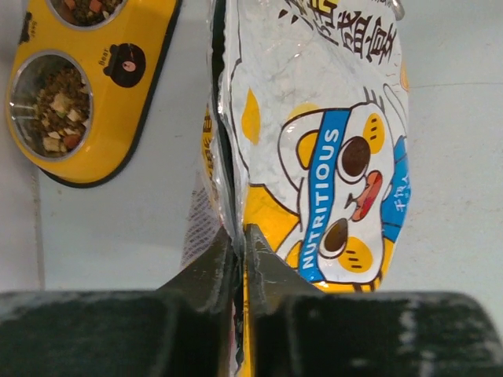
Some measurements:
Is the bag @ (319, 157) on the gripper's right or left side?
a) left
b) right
b) right
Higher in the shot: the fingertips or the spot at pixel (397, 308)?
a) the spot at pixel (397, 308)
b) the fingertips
b) the fingertips
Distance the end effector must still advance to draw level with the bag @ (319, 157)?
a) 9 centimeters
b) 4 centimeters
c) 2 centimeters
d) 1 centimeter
b) 4 centimeters
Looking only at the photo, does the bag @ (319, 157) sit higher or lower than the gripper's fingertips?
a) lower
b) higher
b) higher
